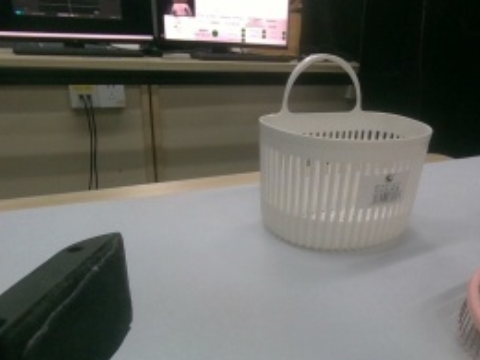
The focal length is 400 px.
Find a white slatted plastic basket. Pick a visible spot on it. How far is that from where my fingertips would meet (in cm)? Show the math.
Where the fingertips would meet: at (313, 248), depth ≈ 11.4 cm
White slatted plastic basket: at (344, 180), depth ≈ 32.2 cm
Ahead = object depth − fingertip depth = 32.2 − 11.4 = 20.8 cm
Right of the fingertips ≈ 4.3 cm
Down from the fingertips ≈ -4.1 cm
Total distance = √(ahead² + right² + down²) = √(20.8² + 4.3² + (-4.1)²) = 21.6 cm
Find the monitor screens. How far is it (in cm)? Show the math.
Location: (224, 21)
Edge pixels: (163, 24), (287, 24)
Size in the image = 287 − 163 = 124 px
Actual size ≈ 56.4 cm
Depth = focal length × actual size / size in the image = 400 × 56.4 / 124 = 181.9 cm
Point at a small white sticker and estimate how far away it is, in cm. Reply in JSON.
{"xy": [386, 191], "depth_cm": 33.4}
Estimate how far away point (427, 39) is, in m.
1.169
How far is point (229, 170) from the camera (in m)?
1.689
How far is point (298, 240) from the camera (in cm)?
35.8
